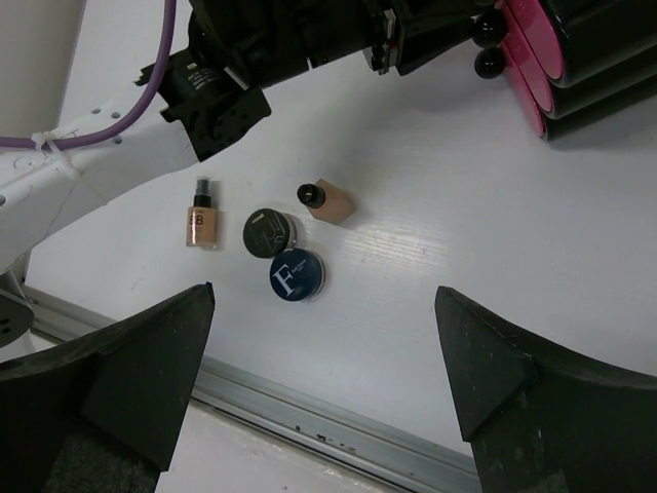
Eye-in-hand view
Report the distance the black compact at (268, 230) lies ahead of the fingertips along the gripper's heading.
[A] 0.246 m [B] 0.129 m
[A] 0.246 m

Must the jaws be moved left so they line up with the dark-blue compact at (296, 274)?
[A] Yes [B] No
[A] Yes

Give the distance from the end effector fingertips to the upright tan bottle at (326, 198).
[A] 0.277 m [B] 1.270 m [C] 0.594 m [D] 0.130 m
[A] 0.277 m

How far to the side of the end effector does the black compact at (268, 230) lie?
[A] right: 0.080 m [B] left: 0.080 m
[B] left: 0.080 m

